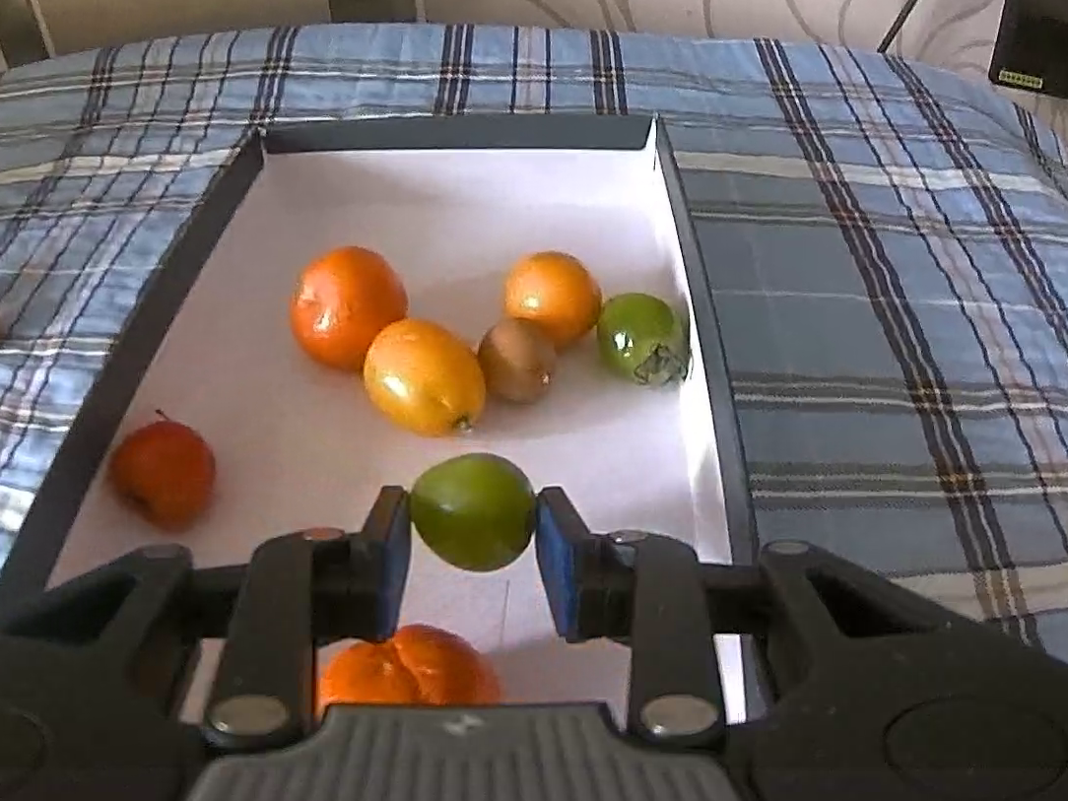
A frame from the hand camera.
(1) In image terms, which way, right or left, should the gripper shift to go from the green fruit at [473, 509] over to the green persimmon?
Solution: right
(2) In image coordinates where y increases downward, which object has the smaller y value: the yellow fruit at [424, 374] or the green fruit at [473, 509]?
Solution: the yellow fruit
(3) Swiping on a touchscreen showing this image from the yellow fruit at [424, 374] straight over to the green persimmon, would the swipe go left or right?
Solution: right
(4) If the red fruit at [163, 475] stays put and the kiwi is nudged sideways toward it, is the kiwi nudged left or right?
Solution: left
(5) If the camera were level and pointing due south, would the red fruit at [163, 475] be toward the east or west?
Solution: east
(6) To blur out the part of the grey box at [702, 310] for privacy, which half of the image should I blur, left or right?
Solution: right
